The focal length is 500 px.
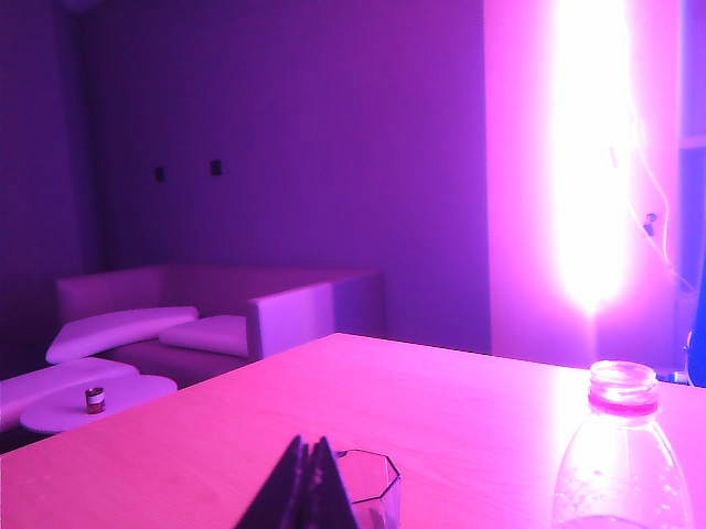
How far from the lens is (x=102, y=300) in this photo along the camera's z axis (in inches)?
125.01

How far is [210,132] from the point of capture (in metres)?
3.229

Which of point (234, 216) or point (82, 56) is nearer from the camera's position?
point (234, 216)

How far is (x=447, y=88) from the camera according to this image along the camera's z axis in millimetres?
2136

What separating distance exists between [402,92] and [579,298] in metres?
1.294

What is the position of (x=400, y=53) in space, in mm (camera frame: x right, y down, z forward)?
(188, -945, 2268)

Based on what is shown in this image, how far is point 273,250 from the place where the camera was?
9.852 feet

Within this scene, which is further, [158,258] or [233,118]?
[158,258]

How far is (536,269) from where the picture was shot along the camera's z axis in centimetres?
151.1

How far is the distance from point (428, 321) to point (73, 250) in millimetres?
3094

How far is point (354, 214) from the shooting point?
2.557 m

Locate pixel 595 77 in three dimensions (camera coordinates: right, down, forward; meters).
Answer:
(0.606, -0.477, 1.297)

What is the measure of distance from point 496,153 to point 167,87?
2746mm

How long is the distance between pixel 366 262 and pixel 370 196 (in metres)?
0.336

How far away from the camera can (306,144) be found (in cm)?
271.4

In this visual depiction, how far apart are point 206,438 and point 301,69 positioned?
7.643 ft

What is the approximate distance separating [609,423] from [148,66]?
400.3cm

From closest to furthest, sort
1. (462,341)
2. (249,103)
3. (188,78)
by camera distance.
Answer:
(462,341)
(249,103)
(188,78)

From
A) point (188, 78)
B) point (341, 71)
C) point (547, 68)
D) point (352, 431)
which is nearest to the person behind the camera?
point (352, 431)

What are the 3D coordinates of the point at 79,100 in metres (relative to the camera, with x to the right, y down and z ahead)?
(-2.234, -1.298, 4.032)

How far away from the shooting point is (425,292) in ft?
7.665

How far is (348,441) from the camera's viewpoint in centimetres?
67.5
